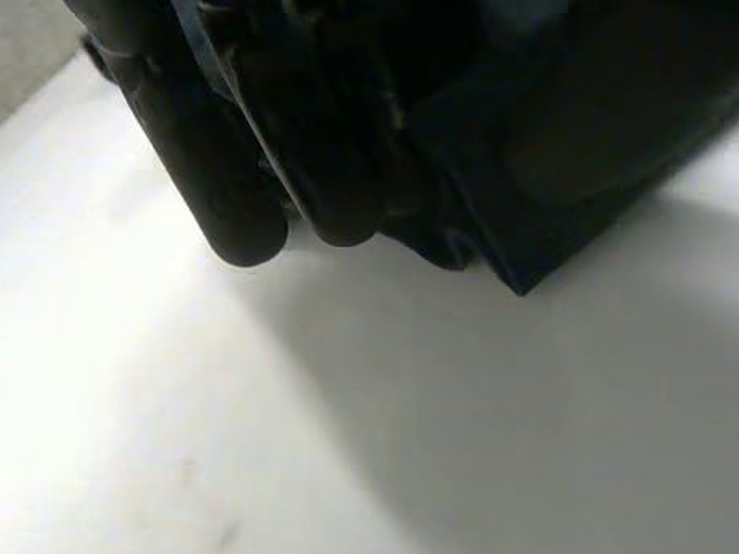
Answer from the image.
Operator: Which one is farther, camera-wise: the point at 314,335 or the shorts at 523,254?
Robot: That would be the point at 314,335.
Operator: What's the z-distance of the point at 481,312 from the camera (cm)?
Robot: The point at 481,312 sits about 13.2 cm away.
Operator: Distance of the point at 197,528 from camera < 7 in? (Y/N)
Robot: Y
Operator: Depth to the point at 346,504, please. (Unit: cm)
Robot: 12.3 cm.
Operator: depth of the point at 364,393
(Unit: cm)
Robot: Approximately 13.7 cm.
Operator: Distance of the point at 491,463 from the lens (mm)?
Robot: 111 mm or so.
